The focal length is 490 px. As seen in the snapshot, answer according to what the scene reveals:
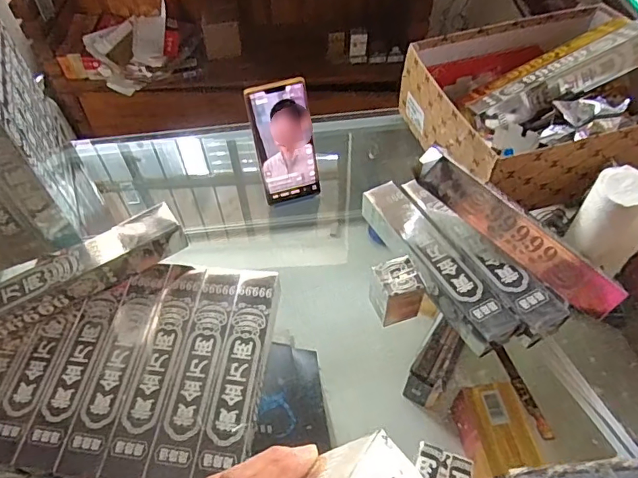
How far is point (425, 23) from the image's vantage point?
4.745 feet

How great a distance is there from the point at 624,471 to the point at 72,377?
462 millimetres

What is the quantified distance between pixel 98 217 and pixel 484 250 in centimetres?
56.7

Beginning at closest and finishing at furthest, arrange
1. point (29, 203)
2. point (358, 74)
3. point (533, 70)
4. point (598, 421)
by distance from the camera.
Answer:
point (598, 421) → point (29, 203) → point (533, 70) → point (358, 74)

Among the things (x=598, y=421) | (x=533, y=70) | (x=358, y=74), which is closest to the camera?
(x=598, y=421)

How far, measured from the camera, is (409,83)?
0.688 m

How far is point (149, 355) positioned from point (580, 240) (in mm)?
470

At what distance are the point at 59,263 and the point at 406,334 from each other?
485 millimetres

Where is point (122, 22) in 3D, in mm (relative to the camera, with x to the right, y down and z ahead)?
(-636, -700, 1544)

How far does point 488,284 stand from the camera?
524 mm

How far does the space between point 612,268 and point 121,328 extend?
54.1cm

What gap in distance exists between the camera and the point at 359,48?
1.492m

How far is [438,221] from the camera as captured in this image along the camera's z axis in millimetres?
575

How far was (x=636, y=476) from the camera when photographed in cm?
16.8

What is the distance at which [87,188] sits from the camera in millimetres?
731

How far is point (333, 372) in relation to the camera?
2.486ft

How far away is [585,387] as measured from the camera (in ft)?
1.622

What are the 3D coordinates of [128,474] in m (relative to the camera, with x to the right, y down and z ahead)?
(-0.167, 0.206, 0.418)

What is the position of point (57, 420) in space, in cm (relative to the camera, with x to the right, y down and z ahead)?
(-24.6, 17.1, 44.6)

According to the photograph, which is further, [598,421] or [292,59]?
[292,59]

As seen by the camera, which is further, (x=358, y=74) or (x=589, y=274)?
(x=358, y=74)

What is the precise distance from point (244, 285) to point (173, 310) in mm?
80
